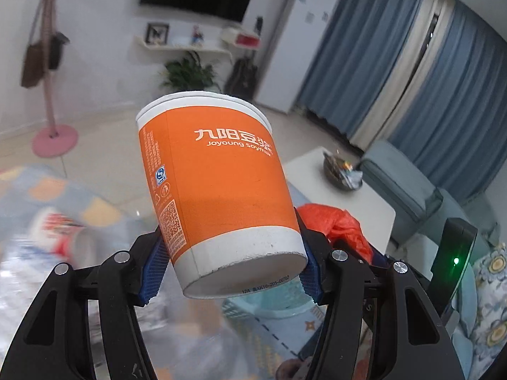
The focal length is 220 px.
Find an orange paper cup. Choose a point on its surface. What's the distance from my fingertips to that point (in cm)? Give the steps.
Where the fingertips would meet: at (231, 216), depth ≈ 13.1 cm
Orange paper cup: at (218, 187), depth ≈ 8.2 cm
Ahead = object depth - fingertip depth = 8.2 - 13.1 = -4.9 cm
Right of the fingertips ≈ -0.5 cm
Down from the fingertips ≈ -2.4 cm
Total distance = sqrt(ahead^2 + right^2 + down^2) = sqrt((-4.9)^2 + (-0.5)^2 + (-2.4)^2) = 5.5 cm
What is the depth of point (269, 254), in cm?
7.1
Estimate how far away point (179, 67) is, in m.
1.69
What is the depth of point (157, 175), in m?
0.09
